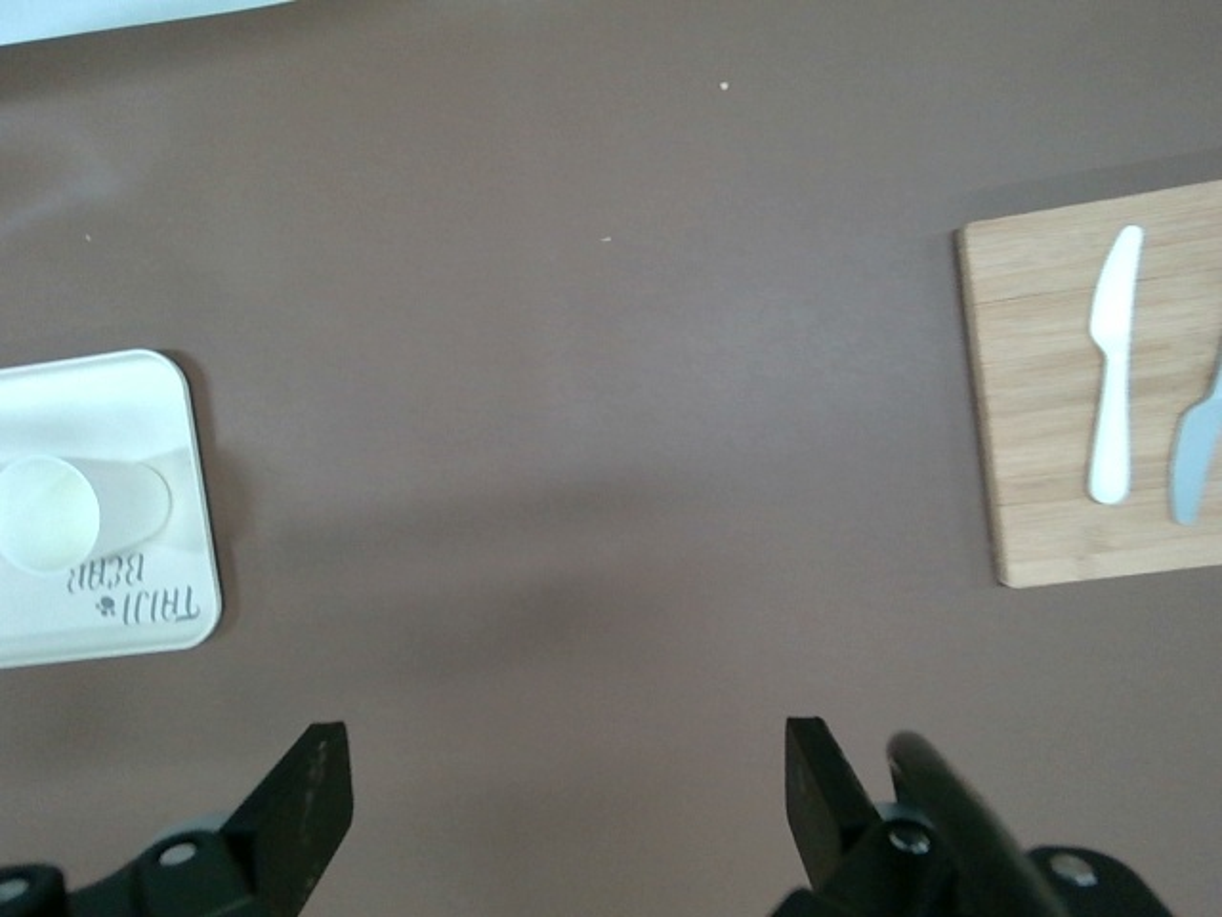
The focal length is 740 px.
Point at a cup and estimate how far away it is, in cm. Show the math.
Pixel: (69, 511)
Opposite edges: (84, 459), (84, 560)
Apparent span = 560 − 459 = 101 px
Real span ≈ 6.6 cm
Depth = focal length × real span / apparent span = 740 × 6.6 / 101 = 48.4 cm
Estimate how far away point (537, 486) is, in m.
0.52
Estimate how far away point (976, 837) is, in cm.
10.2
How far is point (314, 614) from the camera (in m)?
0.54
